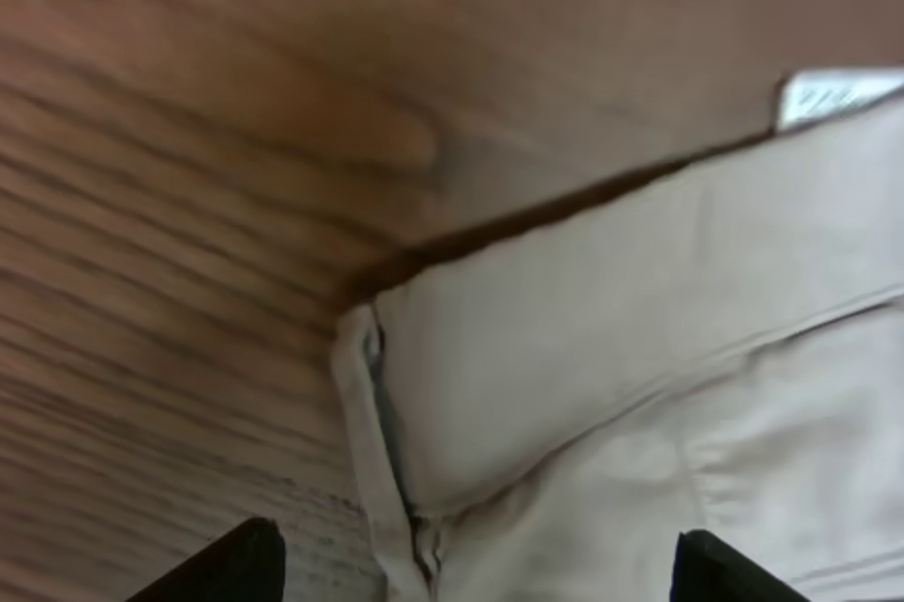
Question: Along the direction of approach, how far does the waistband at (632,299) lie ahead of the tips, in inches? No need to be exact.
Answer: 2 inches

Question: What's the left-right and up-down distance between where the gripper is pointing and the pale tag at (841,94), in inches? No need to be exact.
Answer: Right 3 inches, then up 2 inches

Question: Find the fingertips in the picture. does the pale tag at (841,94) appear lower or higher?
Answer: Higher

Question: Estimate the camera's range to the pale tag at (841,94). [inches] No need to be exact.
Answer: 5 inches

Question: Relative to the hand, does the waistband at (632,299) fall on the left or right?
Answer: Right

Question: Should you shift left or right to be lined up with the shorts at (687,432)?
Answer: Right

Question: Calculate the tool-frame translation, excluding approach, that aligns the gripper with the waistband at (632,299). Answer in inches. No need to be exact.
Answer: Right 1 inch, then up 1 inch

